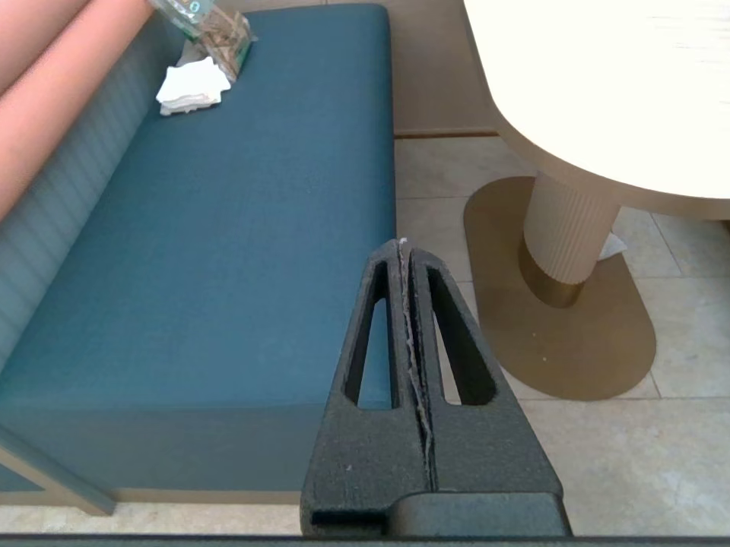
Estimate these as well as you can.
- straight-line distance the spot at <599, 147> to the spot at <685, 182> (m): 0.065
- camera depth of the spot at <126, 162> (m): 0.896
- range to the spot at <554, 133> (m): 0.405
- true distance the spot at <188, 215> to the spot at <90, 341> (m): 0.249
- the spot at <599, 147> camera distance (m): 0.390
